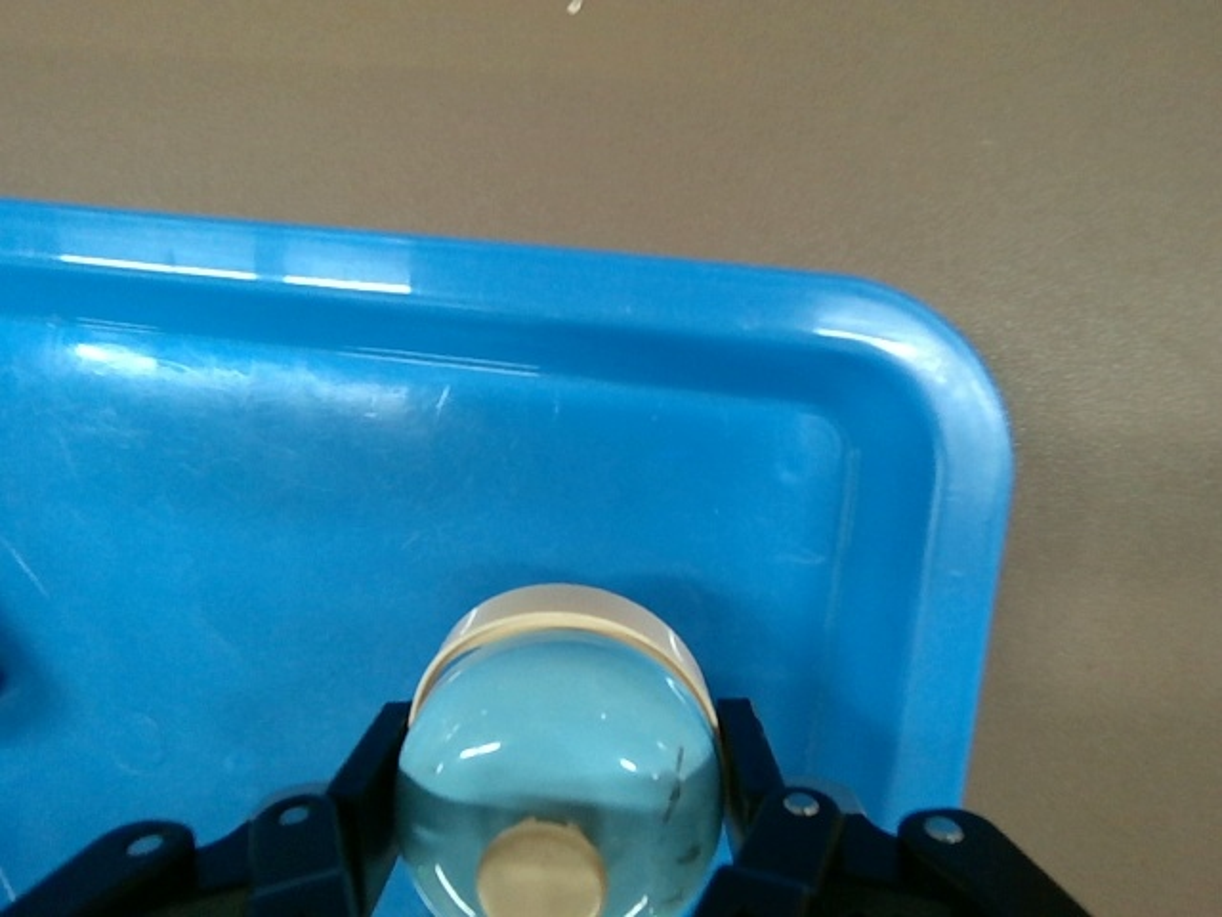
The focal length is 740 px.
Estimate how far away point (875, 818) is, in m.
0.147
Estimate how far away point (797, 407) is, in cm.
16.5
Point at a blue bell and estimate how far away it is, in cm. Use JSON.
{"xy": [558, 767], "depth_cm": 11.6}
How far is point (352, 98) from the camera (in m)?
0.178
